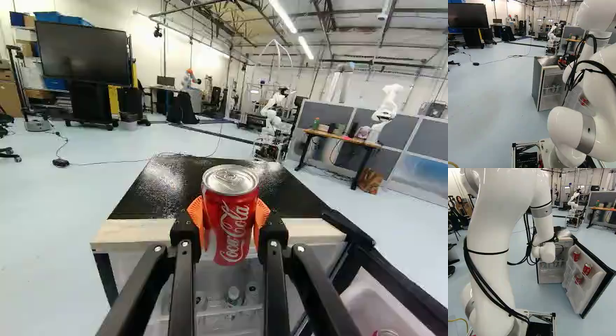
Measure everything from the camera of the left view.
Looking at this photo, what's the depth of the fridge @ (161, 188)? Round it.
around 0.4 meters
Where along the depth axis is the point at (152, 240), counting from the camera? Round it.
around 0.3 meters
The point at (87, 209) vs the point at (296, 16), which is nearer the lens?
the point at (87, 209)
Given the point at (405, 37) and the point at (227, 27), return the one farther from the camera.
the point at (227, 27)
